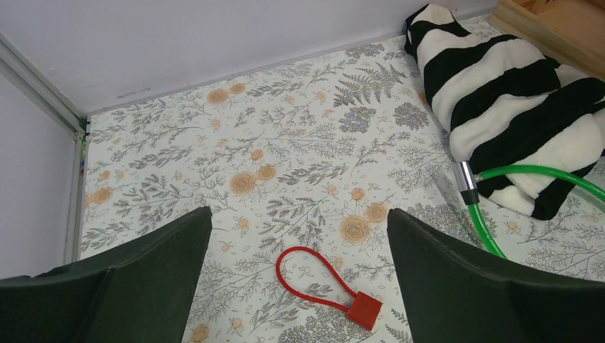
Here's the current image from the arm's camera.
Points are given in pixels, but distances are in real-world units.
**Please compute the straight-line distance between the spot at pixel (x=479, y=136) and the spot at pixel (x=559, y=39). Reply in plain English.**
The spot at pixel (x=479, y=136) and the spot at pixel (x=559, y=39) sit about 27.9 centimetres from each other.

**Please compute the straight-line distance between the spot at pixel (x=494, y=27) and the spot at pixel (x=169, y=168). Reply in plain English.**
The spot at pixel (x=494, y=27) and the spot at pixel (x=169, y=168) sit about 70.0 centimetres from each other.

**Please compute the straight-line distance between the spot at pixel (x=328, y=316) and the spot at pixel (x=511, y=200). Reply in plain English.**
The spot at pixel (x=328, y=316) and the spot at pixel (x=511, y=200) sit about 29.4 centimetres from each other.

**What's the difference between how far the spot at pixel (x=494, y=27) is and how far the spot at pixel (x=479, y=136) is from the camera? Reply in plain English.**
The offset in depth of the spot at pixel (x=494, y=27) relative to the spot at pixel (x=479, y=136) is 19.0 centimetres.

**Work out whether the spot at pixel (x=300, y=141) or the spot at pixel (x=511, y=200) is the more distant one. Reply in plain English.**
Given the spot at pixel (x=300, y=141) and the spot at pixel (x=511, y=200), the farther one from the lens is the spot at pixel (x=300, y=141).

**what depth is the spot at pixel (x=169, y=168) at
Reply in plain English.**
Along the camera's viewing axis, the spot at pixel (x=169, y=168) is 49.5 centimetres out.

